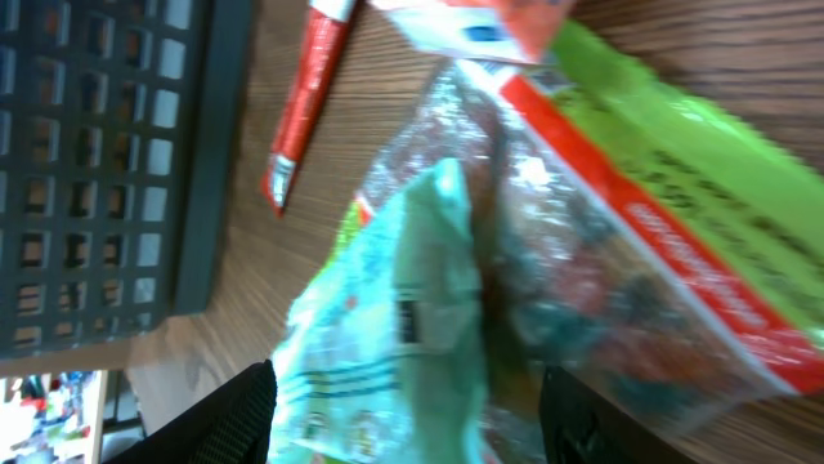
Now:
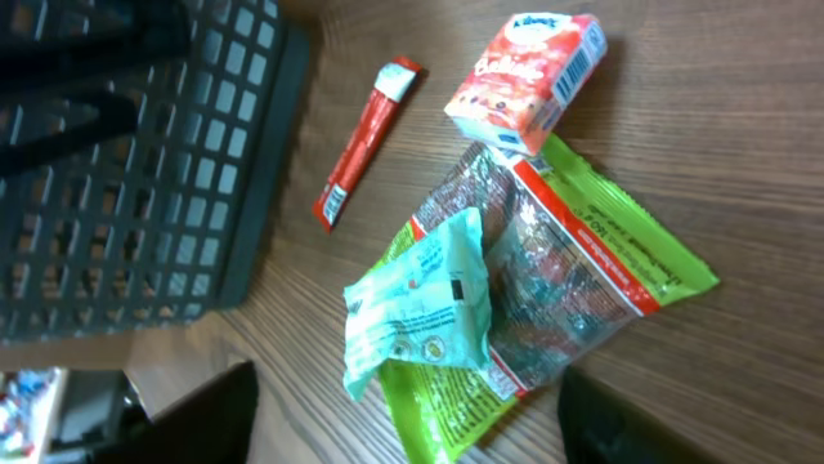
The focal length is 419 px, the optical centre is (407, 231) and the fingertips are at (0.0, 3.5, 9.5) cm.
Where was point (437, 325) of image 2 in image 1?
[372, 390]
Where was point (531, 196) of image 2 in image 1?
[534, 142]
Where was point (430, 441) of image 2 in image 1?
out of view
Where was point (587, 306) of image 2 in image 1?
[657, 367]
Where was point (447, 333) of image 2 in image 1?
[386, 411]
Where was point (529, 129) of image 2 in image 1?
[521, 4]
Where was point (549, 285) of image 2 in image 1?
[574, 321]
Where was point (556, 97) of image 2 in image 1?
out of view
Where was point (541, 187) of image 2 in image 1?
[552, 122]
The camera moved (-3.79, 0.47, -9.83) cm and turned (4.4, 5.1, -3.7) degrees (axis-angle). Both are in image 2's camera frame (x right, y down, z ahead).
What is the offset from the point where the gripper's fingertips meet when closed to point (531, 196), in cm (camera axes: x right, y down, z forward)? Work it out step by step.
Same point in image 1: (534, 142)
Lens distortion: small
Corrected for the turn = (534, 142) rotated by (-4.4, -5.1, 3.7) degrees = (497, 184)
Parallax in x = 497 - 531 = -34 px
Pixels from centre = 497 - 407 = 90 px
Depth = (focal length * move right - pixels from centre * move ahead) / parallax = (419 * (-3.79) - 90 * (-9.83)) / (-34) = (-1588.01 - (-884.7)) / (-34) = -703.31 / (-34) = 20.7 cm
Right of the camera = (x - centre x) * depth / focal length = (531 - 407) * 20.7 / 419 = 6.1 cm
Down from the camera = (y - centre y) * depth / focal length = (196 - 231) * 20.7 / 419 = -1.7 cm
From the fingertips = (right, down, depth) - fingertips = (6.1, -1.7, 20.7) - (0.0, 3.5, 9.5) = (6.1, -5.2, 11.2) cm
If I closed now, would that point be between the fingertips? no
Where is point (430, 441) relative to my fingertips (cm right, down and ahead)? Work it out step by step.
Same point in image 1: out of view, so can't triangulate
Depth: about 23.0 cm
Right of the camera = (x - centre x) * depth / focal length = (430 - 407) * 23.0 / 419 = 1.3 cm
Down from the camera = (y - centre y) * depth / focal length = (441 - 231) * 23.0 / 419 = 11.5 cm
From the fingertips = (right, down, depth) - fingertips = (1.3, 11.5, 23.0) - (0.0, 3.5, 9.5) = (1.3, 8.0, 13.5) cm
If I closed now, would that point be between the fingertips? no
